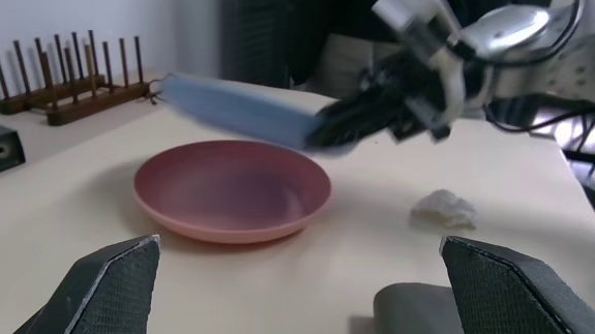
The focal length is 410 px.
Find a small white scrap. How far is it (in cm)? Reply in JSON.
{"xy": [442, 209], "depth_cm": 38.6}
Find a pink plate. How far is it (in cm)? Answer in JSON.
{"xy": [288, 190], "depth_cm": 42.0}
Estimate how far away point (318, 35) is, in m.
0.839
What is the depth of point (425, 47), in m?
0.274
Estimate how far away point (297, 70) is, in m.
0.876
